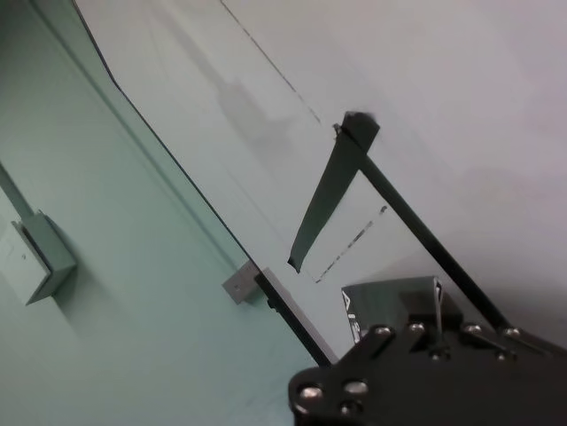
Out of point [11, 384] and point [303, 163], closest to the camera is point [303, 163].
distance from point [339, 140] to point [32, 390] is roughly two hundred forty-eight centimetres
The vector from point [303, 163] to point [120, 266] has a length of one hundred seventy-four centimetres.
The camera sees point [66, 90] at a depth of one hundred eighty-five centimetres.
